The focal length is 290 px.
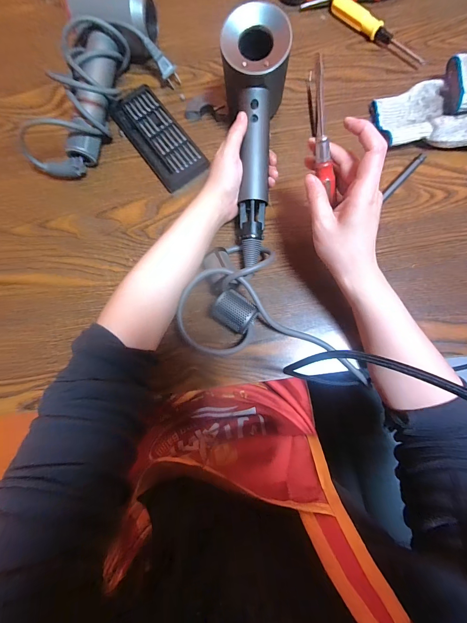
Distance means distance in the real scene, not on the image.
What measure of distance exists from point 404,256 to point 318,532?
313 mm

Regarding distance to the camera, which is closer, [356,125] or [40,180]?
[356,125]

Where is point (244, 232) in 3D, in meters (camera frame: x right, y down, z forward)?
(0.013, -0.094, 0.350)

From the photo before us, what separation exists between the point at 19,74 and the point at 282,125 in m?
0.407

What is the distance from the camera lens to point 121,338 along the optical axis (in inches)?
9.81

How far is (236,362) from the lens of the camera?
1.150 ft

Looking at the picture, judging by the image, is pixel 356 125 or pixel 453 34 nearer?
pixel 356 125

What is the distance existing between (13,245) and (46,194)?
3.23 inches

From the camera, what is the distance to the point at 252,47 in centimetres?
31.8

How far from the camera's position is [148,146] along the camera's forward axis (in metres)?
0.396

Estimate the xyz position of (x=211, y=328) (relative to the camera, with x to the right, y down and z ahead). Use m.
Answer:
(-0.027, 0.021, 0.363)

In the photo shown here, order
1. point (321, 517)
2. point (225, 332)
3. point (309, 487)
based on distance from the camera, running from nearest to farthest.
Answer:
point (321, 517) < point (309, 487) < point (225, 332)

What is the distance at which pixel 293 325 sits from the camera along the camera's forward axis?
0.355 meters

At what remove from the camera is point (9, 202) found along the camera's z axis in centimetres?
40.2

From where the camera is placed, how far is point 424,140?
0.371 meters

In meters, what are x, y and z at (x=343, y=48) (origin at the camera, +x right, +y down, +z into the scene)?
(0.155, -0.369, 0.412)

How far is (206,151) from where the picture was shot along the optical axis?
395 millimetres

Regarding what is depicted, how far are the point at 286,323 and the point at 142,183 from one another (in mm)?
269

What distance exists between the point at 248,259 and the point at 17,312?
30.6cm

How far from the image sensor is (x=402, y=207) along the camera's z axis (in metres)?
0.371

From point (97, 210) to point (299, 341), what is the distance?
31.7 centimetres

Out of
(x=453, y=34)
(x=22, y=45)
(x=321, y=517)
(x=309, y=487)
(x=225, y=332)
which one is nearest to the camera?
(x=321, y=517)
